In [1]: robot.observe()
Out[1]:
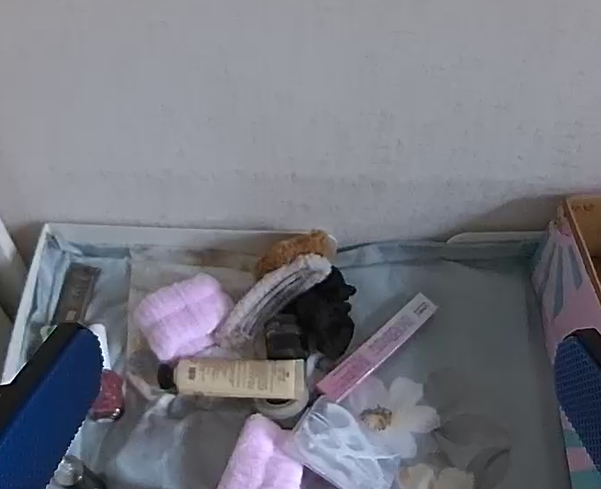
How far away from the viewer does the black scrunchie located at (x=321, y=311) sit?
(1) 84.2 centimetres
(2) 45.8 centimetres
(2)
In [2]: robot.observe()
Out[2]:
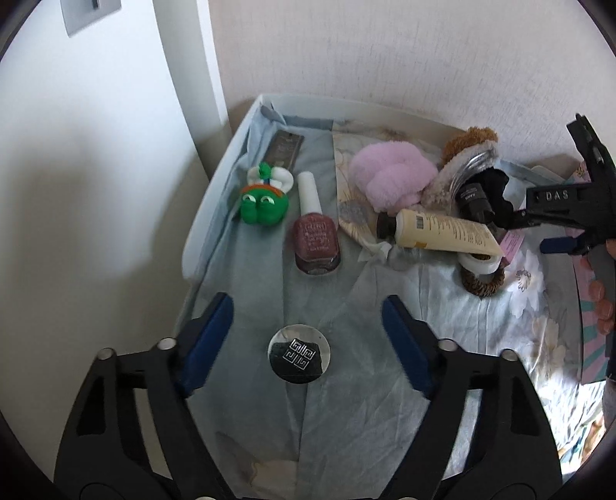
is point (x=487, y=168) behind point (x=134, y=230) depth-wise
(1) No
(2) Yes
(2)
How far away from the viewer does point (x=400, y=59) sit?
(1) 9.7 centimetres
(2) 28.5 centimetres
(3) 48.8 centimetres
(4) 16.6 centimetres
(4)
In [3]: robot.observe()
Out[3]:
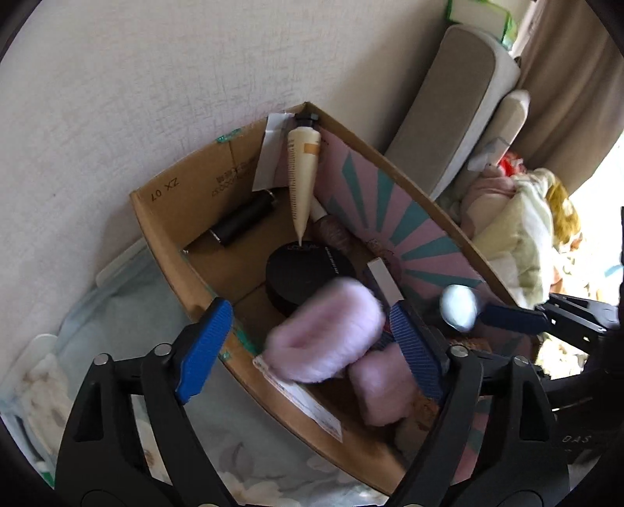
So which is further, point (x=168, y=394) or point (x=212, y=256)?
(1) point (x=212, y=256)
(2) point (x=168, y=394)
(1)
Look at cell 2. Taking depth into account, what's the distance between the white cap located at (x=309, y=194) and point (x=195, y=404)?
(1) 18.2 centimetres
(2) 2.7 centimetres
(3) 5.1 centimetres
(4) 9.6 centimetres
(1)
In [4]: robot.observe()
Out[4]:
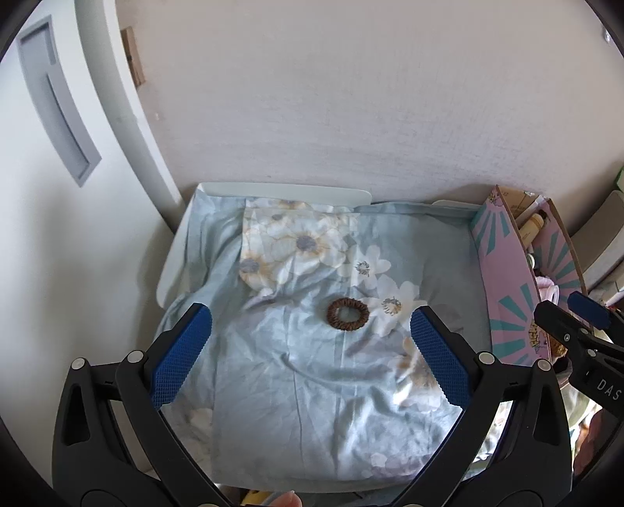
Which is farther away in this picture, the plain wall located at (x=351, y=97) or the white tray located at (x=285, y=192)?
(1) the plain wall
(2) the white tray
(2)
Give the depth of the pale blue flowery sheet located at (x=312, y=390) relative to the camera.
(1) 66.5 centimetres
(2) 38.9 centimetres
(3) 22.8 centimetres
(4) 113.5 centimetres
(3)
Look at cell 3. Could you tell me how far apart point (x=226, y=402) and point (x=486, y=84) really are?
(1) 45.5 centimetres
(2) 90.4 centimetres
(1)
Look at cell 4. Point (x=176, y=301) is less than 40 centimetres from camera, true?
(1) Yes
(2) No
(1)
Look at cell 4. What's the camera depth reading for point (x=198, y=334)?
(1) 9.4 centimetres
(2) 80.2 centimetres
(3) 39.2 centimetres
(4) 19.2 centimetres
(1)
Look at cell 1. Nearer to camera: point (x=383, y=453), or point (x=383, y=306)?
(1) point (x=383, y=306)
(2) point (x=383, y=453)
(2)
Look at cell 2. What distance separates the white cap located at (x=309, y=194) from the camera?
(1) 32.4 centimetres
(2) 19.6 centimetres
(2)
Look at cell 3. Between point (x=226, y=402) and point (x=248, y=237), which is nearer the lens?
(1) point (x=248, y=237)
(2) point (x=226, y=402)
(2)
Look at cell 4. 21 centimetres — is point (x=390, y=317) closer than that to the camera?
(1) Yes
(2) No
(2)
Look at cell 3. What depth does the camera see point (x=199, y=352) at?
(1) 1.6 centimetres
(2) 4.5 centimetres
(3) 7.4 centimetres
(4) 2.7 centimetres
(3)
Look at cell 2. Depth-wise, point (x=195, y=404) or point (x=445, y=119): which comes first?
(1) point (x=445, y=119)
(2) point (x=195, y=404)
(2)
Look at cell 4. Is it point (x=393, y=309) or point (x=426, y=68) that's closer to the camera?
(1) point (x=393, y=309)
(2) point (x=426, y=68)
(2)
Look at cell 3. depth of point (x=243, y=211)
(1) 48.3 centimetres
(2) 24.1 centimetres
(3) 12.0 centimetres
(2)
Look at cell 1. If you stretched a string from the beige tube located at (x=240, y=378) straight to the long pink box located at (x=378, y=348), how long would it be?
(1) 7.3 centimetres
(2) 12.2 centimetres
(2)
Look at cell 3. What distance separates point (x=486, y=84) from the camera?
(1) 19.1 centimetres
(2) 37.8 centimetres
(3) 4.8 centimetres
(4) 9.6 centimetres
(1)
